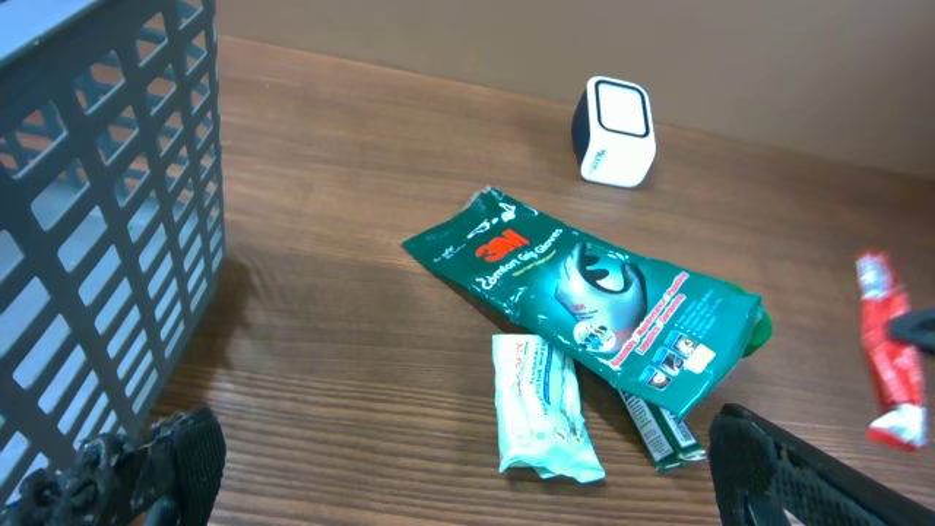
lateral gap from the fingertips to the green packet at x=653, y=323:
14.2 cm to the right
the green packet at x=653, y=323 along-axis offset from the gripper tips:
23.8 cm
